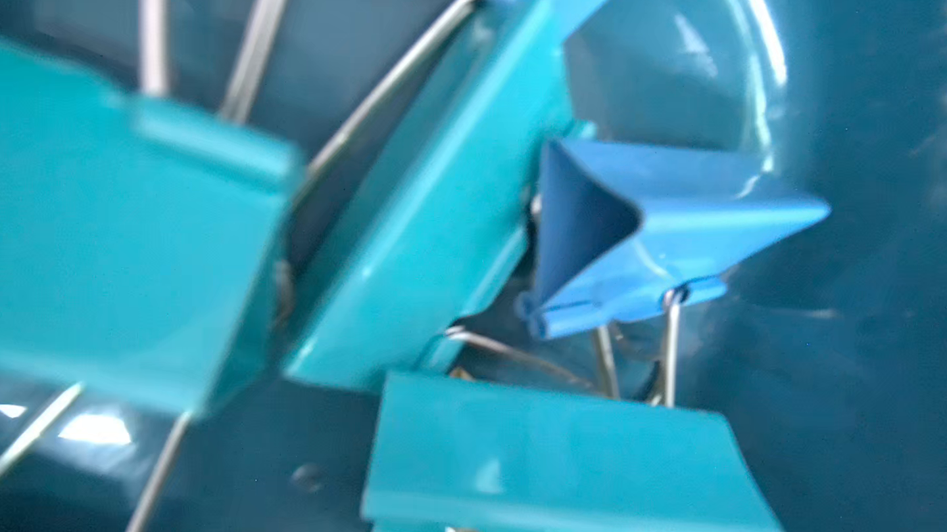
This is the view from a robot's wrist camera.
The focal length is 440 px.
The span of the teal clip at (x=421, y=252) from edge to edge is 2.7 centimeters.
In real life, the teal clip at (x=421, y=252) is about 5.7 centimeters long.
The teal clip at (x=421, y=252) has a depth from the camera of 6.5 centimeters.
